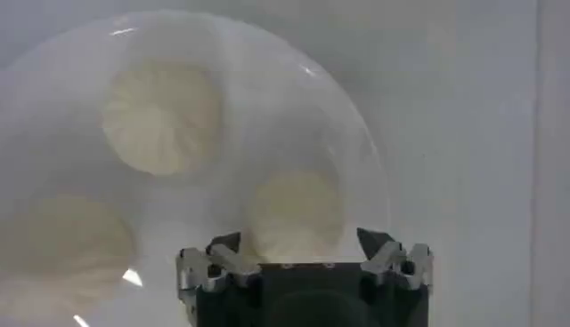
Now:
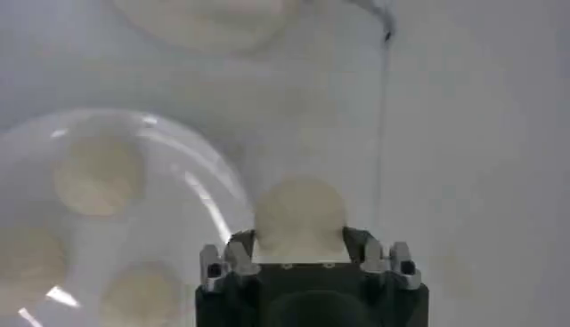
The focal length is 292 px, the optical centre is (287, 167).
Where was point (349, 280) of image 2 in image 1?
on the gripper
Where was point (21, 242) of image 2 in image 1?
[72, 216]
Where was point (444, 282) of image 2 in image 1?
out of view
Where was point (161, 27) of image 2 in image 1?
out of view
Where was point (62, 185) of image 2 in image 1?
[116, 133]
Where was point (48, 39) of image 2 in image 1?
out of view
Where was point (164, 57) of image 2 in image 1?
out of view
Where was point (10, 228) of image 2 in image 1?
[55, 197]
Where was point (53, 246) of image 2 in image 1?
[113, 222]
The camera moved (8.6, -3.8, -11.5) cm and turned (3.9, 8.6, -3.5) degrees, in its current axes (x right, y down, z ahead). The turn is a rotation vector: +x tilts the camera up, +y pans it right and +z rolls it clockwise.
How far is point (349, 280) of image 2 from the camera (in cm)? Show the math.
Same point in image 1: it moves with the camera, so can't triangulate
Estimated depth ≈ 12.4 cm
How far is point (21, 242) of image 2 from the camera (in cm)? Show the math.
Same point in image 1: (72, 216)
Lens distortion: small
Without the rotation = (72, 216) rotated by (-3.9, -8.6, 3.5) degrees = (-12, 228)
Parallax in x = -12 - 21 = -33 px
Pixels from centre = -12 - 287 = -299 px
Depth = (focal length × move right - pixels from centre × move ahead) / parallax = (292 × 8.6 - (-299) × (-11.5)) / (-33) = (2511.2 - 3438.5) / (-33) = -927.3 / (-33) = 28.1 cm
